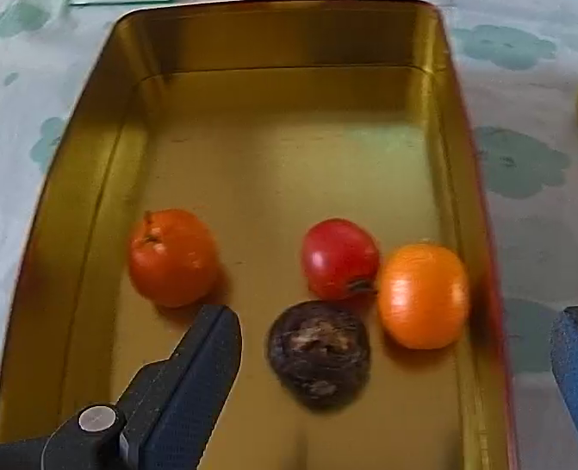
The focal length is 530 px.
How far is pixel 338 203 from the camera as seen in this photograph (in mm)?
248

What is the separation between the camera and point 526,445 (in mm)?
184

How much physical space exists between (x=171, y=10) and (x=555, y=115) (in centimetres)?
22.0

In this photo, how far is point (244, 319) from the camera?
0.737 feet

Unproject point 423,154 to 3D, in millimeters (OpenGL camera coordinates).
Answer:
(67, 40, -258)

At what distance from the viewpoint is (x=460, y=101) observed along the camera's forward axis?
209mm

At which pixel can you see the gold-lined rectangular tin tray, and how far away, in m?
(254, 121), 0.278 m

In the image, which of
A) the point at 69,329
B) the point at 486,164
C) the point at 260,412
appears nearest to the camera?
the point at 260,412

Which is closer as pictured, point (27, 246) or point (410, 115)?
point (27, 246)

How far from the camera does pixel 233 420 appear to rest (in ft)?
0.67

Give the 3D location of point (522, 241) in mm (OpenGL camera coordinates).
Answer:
(107, -5, -228)

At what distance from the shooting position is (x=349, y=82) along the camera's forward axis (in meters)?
0.28

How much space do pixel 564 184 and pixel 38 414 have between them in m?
0.27

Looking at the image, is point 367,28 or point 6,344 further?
point 367,28

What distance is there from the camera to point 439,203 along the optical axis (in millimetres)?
243

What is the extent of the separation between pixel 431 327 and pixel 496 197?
8.8cm

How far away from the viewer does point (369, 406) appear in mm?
201

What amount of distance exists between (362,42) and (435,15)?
4.5 centimetres
